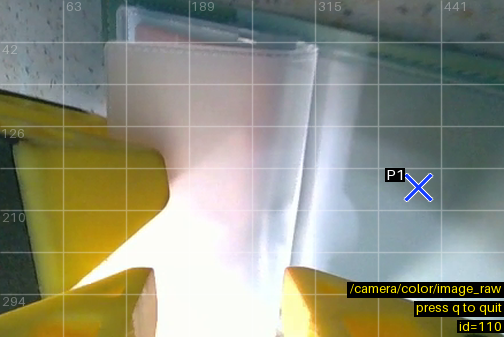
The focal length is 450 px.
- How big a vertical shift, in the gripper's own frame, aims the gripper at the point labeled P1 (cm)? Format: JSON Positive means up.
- {"up_cm": 1.3}
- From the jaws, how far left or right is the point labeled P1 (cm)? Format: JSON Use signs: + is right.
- {"right_cm": 4.6}
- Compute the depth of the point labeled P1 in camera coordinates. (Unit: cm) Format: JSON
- {"value_cm": 10.3}
